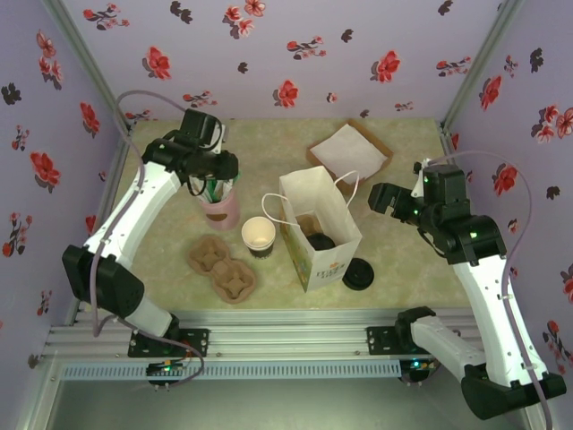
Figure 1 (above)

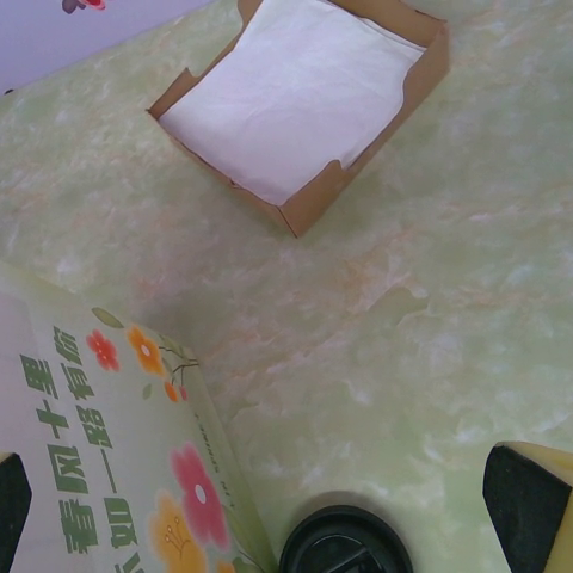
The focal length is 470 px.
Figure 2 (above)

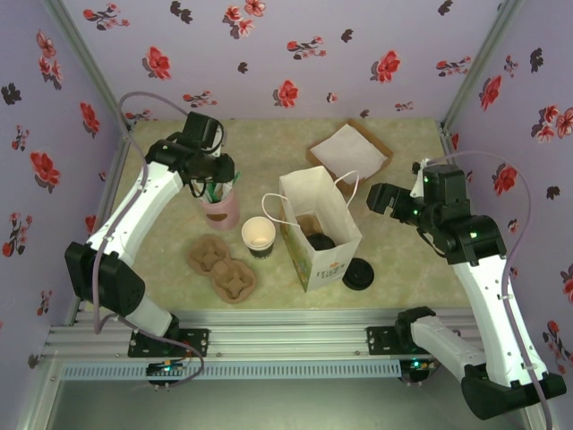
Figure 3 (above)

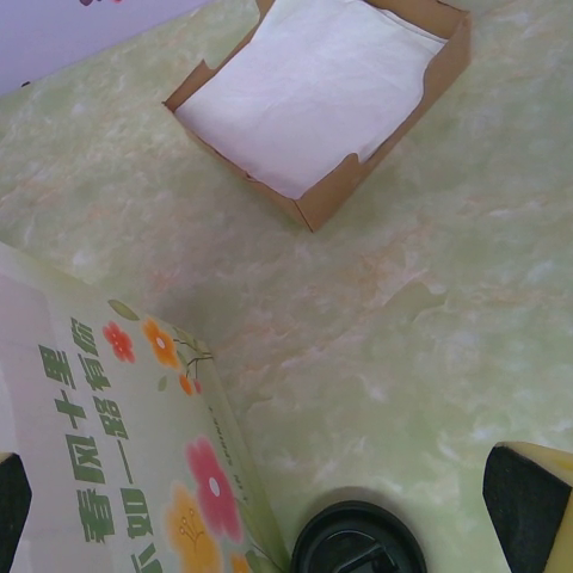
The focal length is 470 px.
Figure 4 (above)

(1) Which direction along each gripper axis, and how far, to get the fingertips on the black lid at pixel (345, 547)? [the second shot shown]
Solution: 6.4 centimeters right, then 21.4 centimeters down, then 13.7 centimeters forward
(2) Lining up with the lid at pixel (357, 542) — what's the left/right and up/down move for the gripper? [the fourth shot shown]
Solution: 7.1 centimeters right, then 21.0 centimeters down
